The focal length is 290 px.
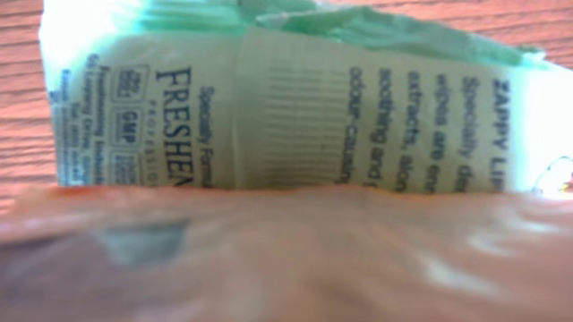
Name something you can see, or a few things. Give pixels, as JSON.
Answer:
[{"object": "wipes packet", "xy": [286, 106]}]

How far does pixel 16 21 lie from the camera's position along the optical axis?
5.70 inches

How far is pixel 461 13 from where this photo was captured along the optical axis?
17.1 cm

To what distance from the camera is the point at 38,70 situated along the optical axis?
0.148 metres

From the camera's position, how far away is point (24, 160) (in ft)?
0.501

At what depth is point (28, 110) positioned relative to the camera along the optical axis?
15.0 centimetres

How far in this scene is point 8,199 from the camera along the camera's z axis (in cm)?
15.4

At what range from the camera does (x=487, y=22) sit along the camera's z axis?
0.569ft

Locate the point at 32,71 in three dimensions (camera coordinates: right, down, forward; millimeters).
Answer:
(-131, -47, 148)

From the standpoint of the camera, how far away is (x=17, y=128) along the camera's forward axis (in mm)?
150

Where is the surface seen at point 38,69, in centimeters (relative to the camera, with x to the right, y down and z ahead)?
(-12.9, -4.8, 14.8)
